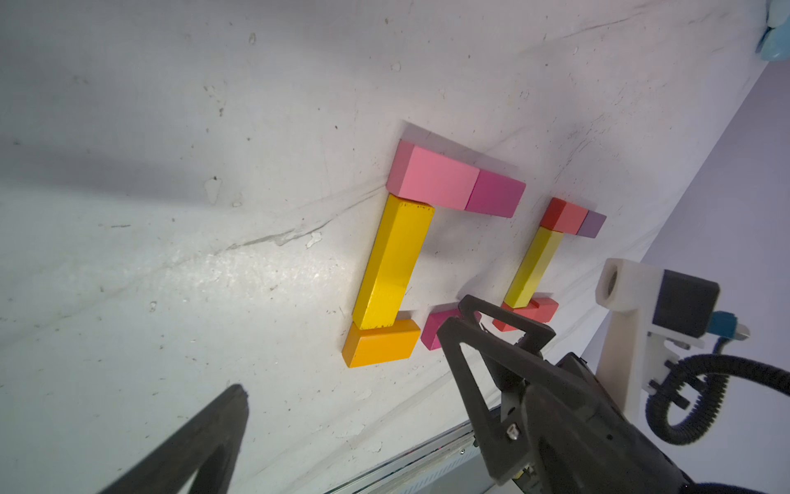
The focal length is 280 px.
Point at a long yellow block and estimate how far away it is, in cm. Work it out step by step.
Pixel: (407, 217)
Opposite edges: (369, 329), (412, 201)
Size in the image = sqrt((412 - 369)**2 + (329 - 201)**2) = 135 px
Real size ~ 9.0 cm
Distance = focal length * real size / size in the image = 280 * 9.0 / 135 = 18.7 cm
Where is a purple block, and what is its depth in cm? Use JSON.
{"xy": [498, 191], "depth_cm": 20.7}
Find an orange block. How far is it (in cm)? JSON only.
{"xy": [379, 345], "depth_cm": 21.2}
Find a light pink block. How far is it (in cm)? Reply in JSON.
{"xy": [432, 179], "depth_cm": 16.9}
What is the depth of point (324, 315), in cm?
19.1
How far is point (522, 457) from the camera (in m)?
0.142
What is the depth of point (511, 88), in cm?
19.1
